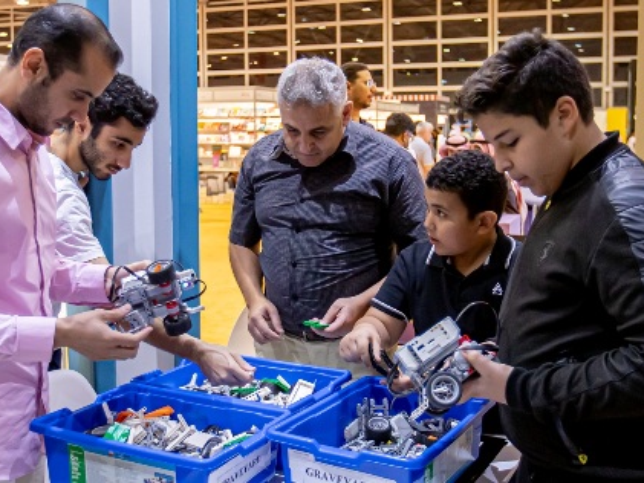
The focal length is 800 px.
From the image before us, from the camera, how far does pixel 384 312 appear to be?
85.4 inches

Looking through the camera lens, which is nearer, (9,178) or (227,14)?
(9,178)

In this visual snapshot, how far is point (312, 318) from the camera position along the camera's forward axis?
255 centimetres

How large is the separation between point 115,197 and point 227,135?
17.1 meters

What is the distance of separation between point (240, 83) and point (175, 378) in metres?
20.8

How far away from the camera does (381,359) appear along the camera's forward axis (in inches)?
75.4

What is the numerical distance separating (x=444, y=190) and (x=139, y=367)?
1230 mm

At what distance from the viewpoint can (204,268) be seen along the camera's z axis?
10.3 meters

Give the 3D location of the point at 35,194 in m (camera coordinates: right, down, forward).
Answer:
(-0.58, -0.10, 1.62)

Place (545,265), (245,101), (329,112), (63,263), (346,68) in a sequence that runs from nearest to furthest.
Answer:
(545,265), (63,263), (329,112), (346,68), (245,101)

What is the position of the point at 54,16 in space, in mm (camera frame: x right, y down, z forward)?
(-515, -434, 1526)

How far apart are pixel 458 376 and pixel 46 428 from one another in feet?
2.71

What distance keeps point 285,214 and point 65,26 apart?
45.8 inches

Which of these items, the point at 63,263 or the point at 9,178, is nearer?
the point at 9,178

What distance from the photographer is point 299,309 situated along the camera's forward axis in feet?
8.44

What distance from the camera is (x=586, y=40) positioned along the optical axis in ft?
63.9

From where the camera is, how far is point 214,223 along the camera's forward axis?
626 inches

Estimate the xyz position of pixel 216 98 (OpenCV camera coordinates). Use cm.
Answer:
(-253, -343, 1915)

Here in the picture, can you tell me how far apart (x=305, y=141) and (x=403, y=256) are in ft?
1.56

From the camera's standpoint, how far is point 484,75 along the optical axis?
1.38m

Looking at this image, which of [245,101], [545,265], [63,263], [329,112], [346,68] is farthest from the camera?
[245,101]

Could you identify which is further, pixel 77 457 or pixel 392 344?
pixel 392 344

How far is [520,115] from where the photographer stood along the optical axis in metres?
1.37
